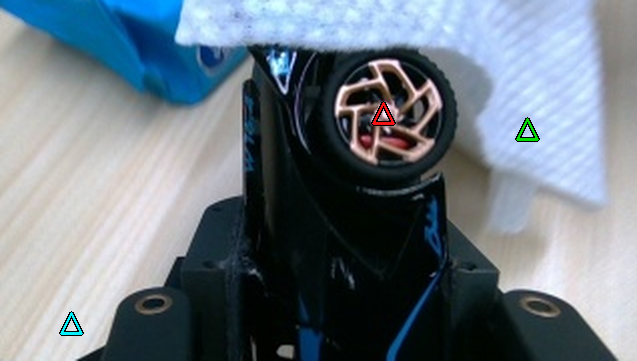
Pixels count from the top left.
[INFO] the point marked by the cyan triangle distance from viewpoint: 15.4 cm
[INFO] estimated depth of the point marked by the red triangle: 7.2 cm
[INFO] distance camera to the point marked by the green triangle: 13.8 cm
